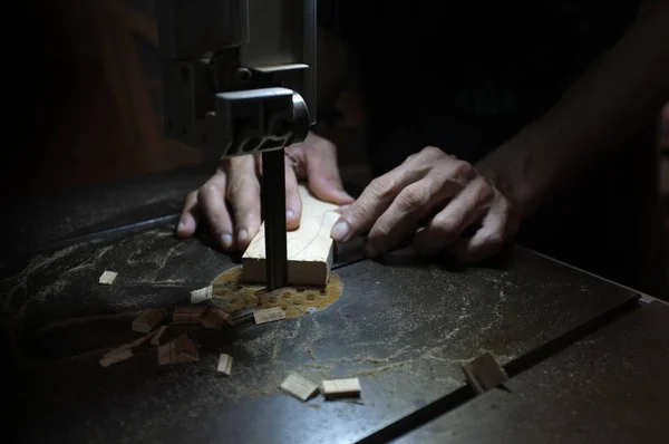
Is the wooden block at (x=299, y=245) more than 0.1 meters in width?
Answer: no
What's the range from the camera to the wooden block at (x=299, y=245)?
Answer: It's 0.657 meters away.
